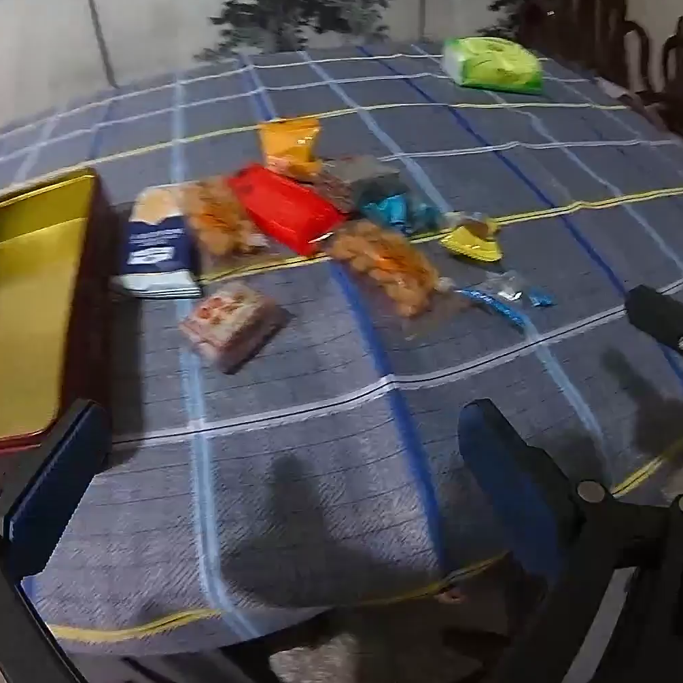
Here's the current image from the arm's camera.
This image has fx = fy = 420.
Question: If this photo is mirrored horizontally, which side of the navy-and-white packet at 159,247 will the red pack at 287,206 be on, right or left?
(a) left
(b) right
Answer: (a)

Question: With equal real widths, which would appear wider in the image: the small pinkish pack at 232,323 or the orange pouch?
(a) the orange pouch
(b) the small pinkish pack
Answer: (b)

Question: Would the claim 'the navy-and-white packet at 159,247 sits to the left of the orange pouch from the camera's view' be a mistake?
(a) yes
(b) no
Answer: (b)

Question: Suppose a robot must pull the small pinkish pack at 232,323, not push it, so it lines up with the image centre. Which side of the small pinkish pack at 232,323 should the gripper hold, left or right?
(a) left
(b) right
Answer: (b)

